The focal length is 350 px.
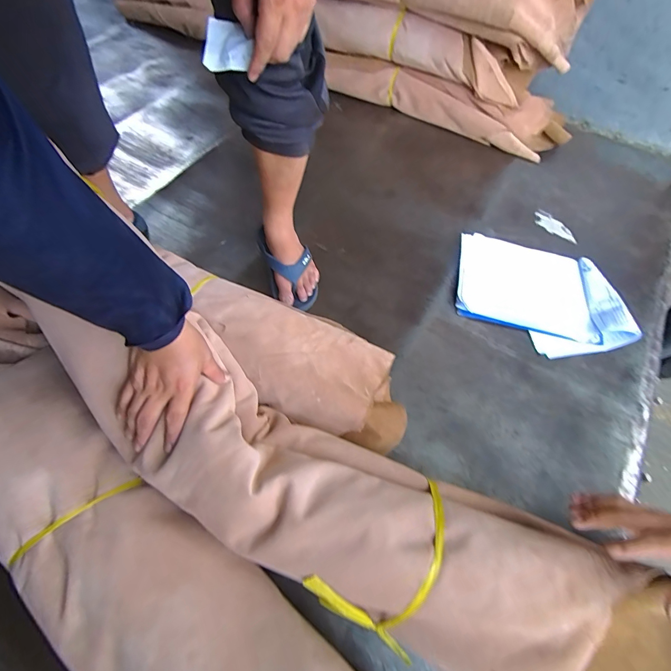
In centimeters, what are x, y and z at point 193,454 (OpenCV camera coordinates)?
(-16.4, 13.8, 39.9)

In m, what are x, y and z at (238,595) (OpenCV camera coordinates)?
(-0.115, 0.307, 0.409)

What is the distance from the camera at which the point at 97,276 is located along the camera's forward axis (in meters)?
0.300

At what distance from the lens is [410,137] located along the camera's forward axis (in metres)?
1.058

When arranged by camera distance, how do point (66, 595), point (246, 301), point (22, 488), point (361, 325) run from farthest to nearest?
point (361, 325), point (246, 301), point (22, 488), point (66, 595)

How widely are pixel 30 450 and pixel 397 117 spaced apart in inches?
47.00

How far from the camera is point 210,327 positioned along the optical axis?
0.546 metres

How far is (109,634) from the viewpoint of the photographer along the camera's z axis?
0.349 metres

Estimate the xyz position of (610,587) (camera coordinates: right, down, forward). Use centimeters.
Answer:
(30.9, 28.4, 39.0)

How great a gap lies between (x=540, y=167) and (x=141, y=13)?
1511 mm

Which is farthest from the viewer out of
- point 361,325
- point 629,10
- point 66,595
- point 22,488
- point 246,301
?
point 629,10

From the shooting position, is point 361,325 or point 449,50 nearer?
point 361,325

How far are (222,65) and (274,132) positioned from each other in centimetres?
12.0

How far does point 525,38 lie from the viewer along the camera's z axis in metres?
0.832

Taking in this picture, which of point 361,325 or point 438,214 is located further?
point 438,214

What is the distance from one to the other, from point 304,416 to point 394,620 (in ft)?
0.897

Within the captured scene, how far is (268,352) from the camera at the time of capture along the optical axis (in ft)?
1.764

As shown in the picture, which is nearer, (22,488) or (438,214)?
(22,488)

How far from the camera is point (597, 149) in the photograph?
1.040 m

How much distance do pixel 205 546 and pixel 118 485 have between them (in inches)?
5.70

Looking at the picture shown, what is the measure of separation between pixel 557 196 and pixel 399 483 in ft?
3.009

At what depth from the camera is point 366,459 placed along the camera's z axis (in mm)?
492

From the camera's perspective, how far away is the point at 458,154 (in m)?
1.009
